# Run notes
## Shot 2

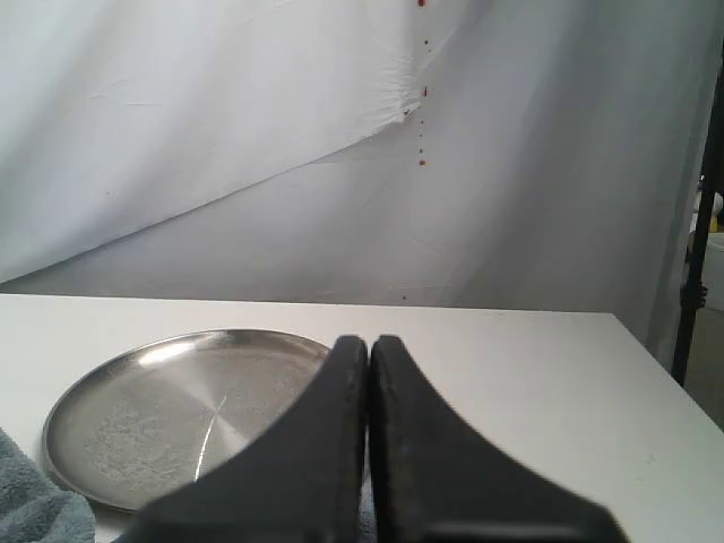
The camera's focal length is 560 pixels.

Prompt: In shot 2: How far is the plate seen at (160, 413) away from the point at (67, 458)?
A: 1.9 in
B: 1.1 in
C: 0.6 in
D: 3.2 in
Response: D: 3.2 in

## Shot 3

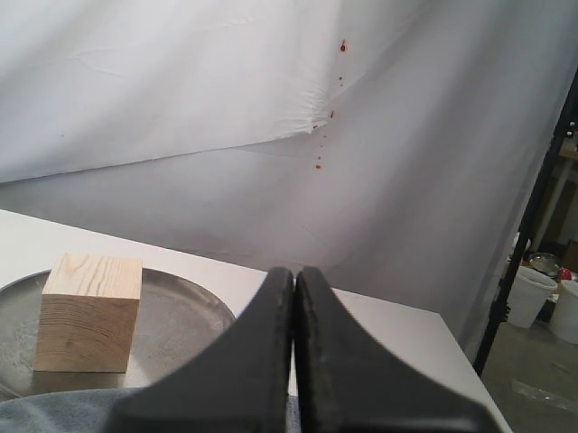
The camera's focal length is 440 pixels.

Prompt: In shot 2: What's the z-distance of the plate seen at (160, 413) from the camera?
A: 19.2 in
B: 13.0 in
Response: A: 19.2 in

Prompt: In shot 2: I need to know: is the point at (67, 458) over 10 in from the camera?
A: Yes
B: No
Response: A: Yes

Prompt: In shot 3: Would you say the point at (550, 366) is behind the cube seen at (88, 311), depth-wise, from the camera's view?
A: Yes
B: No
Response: A: Yes

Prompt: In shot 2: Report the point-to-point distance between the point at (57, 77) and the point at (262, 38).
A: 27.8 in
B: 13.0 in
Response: B: 13.0 in

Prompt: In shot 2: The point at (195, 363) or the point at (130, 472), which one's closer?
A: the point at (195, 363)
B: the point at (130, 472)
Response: B: the point at (130, 472)

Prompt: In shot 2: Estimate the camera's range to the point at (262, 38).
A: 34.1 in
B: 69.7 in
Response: A: 34.1 in

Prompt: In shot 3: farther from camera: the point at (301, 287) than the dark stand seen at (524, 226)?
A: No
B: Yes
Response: A: No

